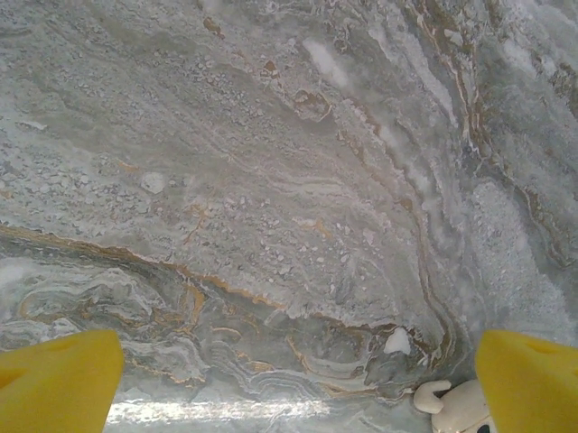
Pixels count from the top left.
Order the spot at pixel (402, 207) and the spot at pixel (78, 272) by distance to the camera: which is closest? -> the spot at pixel (78, 272)
Camera distance of the spot at pixel (79, 366)? -> around 0.073 m
The spot at pixel (373, 237) and the spot at pixel (91, 160): which one is nearer to the camera? -> the spot at pixel (91, 160)
Give the depth of the spot at pixel (486, 116) relative to the camera. -> around 0.246 m
For the log: distance between the spot at pixel (463, 35) and the spot at pixel (78, 272)? -> around 0.268 m
